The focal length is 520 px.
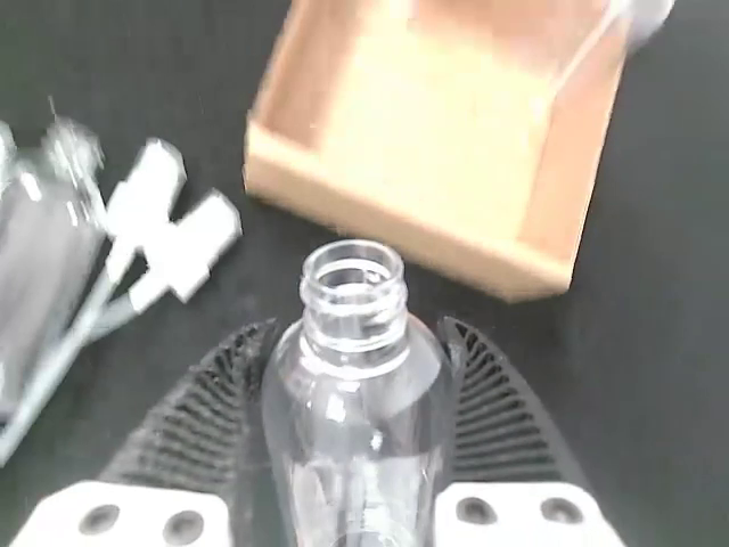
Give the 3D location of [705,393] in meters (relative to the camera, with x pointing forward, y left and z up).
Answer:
(0.301, -0.202, -0.073)

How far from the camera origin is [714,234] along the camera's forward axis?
325 mm

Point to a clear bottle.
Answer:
(352, 375)

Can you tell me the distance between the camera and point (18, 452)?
215 mm

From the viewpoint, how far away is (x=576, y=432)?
273mm

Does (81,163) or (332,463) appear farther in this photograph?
(81,163)

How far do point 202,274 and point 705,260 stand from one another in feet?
0.98

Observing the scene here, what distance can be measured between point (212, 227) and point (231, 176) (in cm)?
3.0

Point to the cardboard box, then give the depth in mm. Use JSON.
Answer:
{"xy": [387, 222], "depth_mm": 234}

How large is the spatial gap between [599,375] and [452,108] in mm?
168

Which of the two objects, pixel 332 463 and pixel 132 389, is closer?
pixel 332 463

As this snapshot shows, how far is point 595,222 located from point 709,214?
0.284ft

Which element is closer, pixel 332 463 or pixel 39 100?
pixel 332 463

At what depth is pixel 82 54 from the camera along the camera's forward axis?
0.816 ft

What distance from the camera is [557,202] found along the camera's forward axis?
260mm

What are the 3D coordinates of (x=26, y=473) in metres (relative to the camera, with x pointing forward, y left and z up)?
(0.215, 0.139, -0.085)

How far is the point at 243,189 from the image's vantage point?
255mm

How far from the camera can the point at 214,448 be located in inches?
3.78

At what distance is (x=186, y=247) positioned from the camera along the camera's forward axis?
9.34 inches
